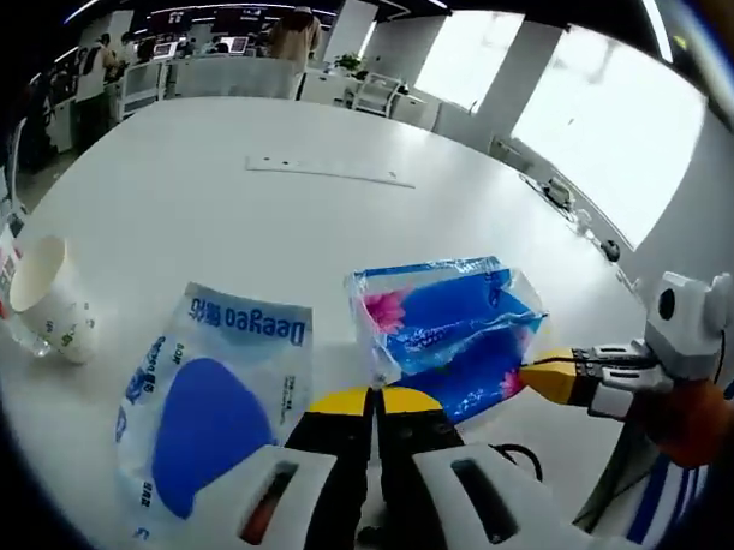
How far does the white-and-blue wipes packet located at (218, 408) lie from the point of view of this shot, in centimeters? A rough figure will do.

The camera is 12cm from the white-and-blue wipes packet located at (218, 408).

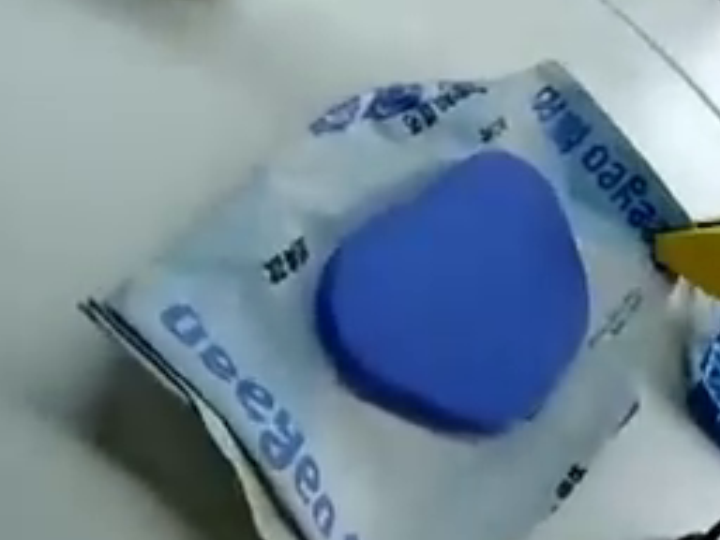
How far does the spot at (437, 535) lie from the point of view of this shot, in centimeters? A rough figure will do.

The camera is 14cm from the spot at (437, 535).

